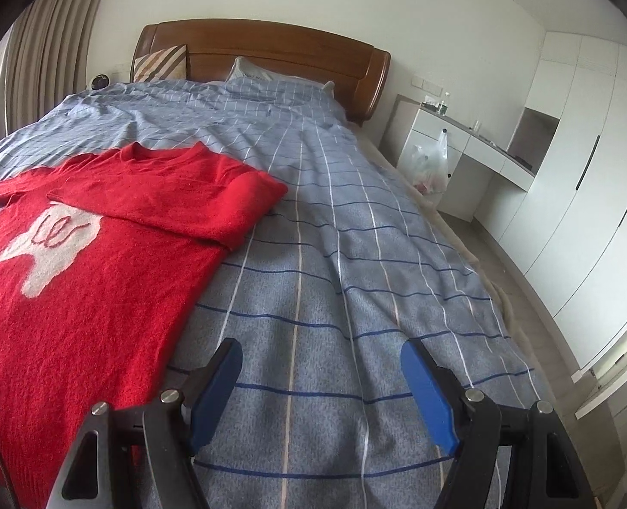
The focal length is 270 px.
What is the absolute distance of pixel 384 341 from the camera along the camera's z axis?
18.2cm

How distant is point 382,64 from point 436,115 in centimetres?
50.9

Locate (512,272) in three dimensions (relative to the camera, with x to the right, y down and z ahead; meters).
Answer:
(1.496, 0.110, 1.589)

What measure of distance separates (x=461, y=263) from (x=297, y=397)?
0.277 m

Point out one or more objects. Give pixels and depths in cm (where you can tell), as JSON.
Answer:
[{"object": "striped cushion", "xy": [162, 63]}, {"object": "plastic bag", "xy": [430, 166], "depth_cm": 141.1}, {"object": "red sweater", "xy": [84, 286]}, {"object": "brown wooden headboard", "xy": [273, 59], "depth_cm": 130.7}, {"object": "bedspread", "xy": [359, 243], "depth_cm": 28.9}, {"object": "white desk", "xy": [467, 149], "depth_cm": 136.9}]

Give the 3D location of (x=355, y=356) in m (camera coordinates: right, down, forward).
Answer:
(0.029, 0.071, 0.173)

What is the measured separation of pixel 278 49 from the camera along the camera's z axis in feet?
4.184

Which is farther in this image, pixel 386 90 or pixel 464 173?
pixel 464 173

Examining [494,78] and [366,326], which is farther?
[494,78]

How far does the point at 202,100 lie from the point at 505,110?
221.1cm

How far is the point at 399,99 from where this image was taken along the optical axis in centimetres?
157.1

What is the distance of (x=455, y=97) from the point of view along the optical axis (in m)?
1.539

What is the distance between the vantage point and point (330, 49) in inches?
51.26

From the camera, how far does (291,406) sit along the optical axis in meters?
0.132

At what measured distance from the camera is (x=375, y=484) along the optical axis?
101 mm

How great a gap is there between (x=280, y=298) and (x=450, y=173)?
5.392 ft

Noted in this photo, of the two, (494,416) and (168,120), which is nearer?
(494,416)

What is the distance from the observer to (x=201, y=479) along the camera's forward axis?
84 mm
